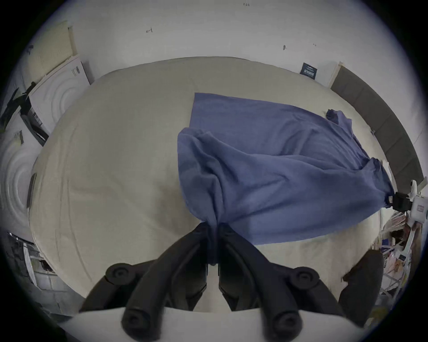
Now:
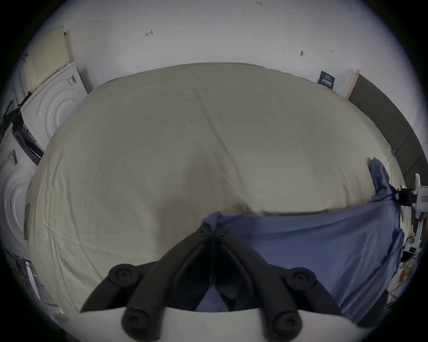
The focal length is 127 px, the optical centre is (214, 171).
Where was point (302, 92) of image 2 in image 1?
[277, 78]
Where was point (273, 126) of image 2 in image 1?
[242, 95]
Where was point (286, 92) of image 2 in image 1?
[261, 77]
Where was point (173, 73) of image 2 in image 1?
[170, 65]
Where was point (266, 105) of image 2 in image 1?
[240, 84]
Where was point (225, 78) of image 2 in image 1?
[213, 68]
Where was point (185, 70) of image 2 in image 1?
[181, 63]
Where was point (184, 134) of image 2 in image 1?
[183, 99]
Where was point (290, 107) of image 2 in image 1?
[259, 86]
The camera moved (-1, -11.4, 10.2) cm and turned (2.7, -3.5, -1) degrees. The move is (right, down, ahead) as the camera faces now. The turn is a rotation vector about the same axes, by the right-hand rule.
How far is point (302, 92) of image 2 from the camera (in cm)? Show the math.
Match in image 1: (277, 78)
Lens distortion: too large to triangulate
Depth by eye ≈ 36.0 cm
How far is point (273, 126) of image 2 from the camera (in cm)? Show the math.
Match in image 1: (242, 95)
Lens distortion: too large to triangulate
Depth by eye ≈ 21.4 cm
